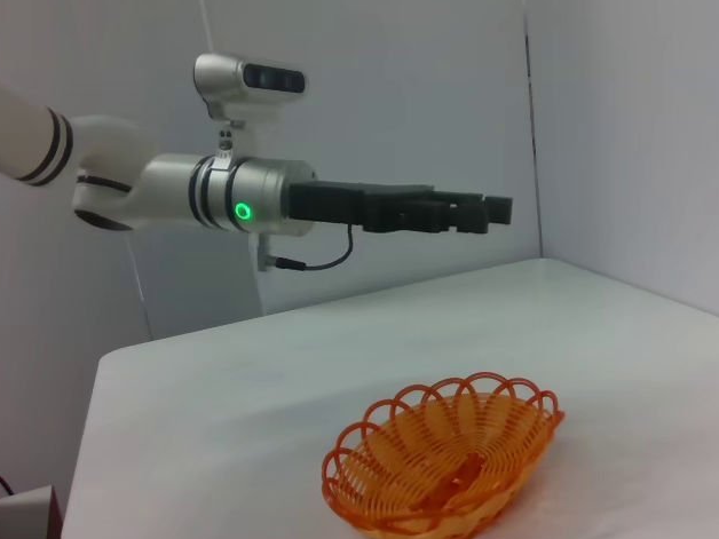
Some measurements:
Check: the table at (484, 310) nearer than 32 centimetres to camera?

No.

200 centimetres — is point (22, 370) closer than that to the camera?

Yes.

How much farther away does point (311, 88) sit than point (646, 70)? Reply in plain English.

Point (311, 88) sits 15.3 centimetres further back.

Depth reading at point (220, 476)? Reply in plain English.

It's about 50.5 centimetres away.

Depth difference? point (93, 326) vs. point (348, 240). Reply in plain English.

The gap is 32.5 centimetres.

i need the depth for point (238, 343)
Reply in plain English.

78.5 centimetres or so.

